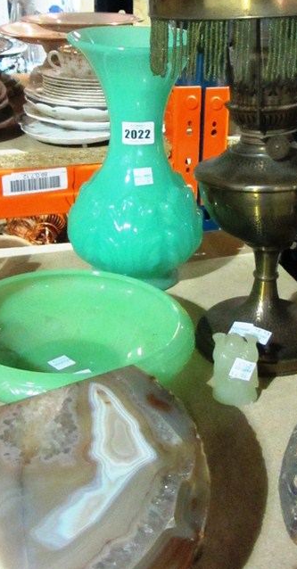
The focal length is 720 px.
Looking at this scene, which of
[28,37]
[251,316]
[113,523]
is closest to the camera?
[113,523]

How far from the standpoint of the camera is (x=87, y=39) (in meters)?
0.70

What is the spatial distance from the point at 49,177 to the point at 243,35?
3.05ft

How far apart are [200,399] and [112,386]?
14cm

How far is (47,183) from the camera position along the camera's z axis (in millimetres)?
1388

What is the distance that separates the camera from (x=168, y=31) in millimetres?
528

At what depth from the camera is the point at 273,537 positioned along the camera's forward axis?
18.3 inches

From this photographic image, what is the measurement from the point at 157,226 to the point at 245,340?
6.4 inches

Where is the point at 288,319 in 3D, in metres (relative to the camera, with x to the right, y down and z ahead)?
(0.13, 0.03, 0.65)

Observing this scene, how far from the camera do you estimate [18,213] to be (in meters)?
1.42

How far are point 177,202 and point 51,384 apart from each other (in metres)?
0.27

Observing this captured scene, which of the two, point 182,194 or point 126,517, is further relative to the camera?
point 182,194

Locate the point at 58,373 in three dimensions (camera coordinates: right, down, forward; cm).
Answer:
(-7, 7, 56)

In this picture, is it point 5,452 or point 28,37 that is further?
point 28,37

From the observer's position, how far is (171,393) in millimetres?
480

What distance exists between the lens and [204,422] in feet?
1.86

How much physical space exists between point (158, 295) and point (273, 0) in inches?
10.5

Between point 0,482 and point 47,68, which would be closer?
point 0,482

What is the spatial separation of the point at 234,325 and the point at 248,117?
0.62 ft

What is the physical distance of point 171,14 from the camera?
19.3 inches

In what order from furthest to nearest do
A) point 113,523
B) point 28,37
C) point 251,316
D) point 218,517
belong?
point 28,37 → point 251,316 → point 218,517 → point 113,523

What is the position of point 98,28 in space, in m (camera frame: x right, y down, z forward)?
(-0.05, -0.26, 0.71)

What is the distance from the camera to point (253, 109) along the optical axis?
56cm
